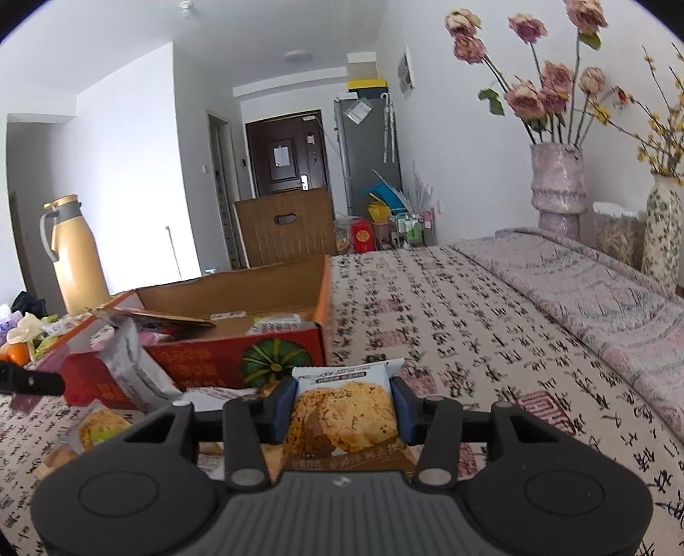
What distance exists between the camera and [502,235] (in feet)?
2.196

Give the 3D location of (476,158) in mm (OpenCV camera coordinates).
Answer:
(563, -636, 1151)

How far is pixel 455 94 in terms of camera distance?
1.169m

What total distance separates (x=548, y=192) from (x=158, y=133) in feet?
9.956

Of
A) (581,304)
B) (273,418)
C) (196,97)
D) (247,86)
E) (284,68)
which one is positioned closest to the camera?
(273,418)

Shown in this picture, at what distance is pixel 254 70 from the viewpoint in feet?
10.509

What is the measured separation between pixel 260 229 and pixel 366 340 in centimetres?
99.3

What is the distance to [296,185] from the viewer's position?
4505mm

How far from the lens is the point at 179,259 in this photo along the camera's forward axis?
2.683 meters

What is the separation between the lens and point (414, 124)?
6.642 ft

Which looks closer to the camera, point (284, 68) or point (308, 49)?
point (308, 49)

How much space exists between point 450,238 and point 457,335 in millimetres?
1541

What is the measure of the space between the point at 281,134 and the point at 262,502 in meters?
5.025

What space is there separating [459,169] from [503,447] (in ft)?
5.204

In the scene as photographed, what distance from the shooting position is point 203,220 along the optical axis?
2.883 metres

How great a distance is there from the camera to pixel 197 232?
2733mm

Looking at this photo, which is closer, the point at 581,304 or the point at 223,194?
the point at 581,304

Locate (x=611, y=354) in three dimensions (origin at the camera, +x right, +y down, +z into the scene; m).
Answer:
(0.246, 0.042, 0.212)

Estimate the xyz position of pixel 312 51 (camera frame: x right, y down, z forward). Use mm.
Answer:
(-370, -3114, 2901)

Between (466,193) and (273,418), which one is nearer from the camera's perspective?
(273,418)

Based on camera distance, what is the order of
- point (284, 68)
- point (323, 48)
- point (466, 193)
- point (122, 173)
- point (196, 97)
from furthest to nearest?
1. point (284, 68)
2. point (323, 48)
3. point (196, 97)
4. point (122, 173)
5. point (466, 193)

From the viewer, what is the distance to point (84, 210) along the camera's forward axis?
2408 millimetres

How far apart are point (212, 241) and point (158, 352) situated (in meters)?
3.174
